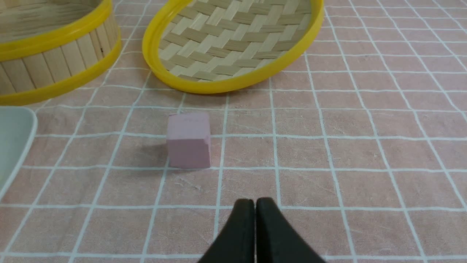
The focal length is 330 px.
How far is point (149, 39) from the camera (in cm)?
42.7
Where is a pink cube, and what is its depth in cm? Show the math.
Location: (188, 130)
Opposite edges: (187, 113), (189, 168)
Size in pixels = √((189 − 187)² + (168 − 113)²) = 55 px
True size ≈ 4.7 cm
Distance = focal length × true size / size in pixels = 330 × 4.7 / 55 = 28.2 cm
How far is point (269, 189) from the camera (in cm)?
27.1
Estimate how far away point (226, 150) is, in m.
0.304
